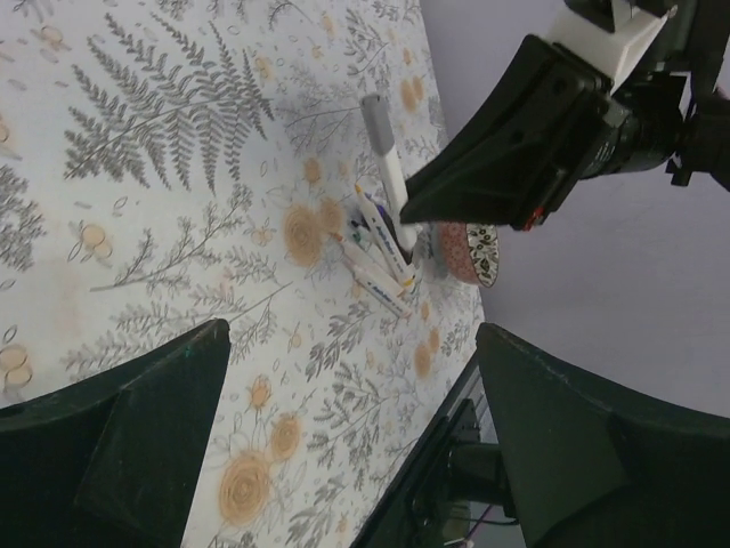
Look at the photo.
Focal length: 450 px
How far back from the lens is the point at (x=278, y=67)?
Somewhere near 13.0 in.
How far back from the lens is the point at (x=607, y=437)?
Somewhere near 2.9 in.
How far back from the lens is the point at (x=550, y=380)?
Somewhere near 3.7 in.
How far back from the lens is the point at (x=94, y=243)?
Somewhere near 8.0 in.
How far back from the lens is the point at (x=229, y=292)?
Somewhere near 10.6 in.
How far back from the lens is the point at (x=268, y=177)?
Somewhere near 12.1 in.
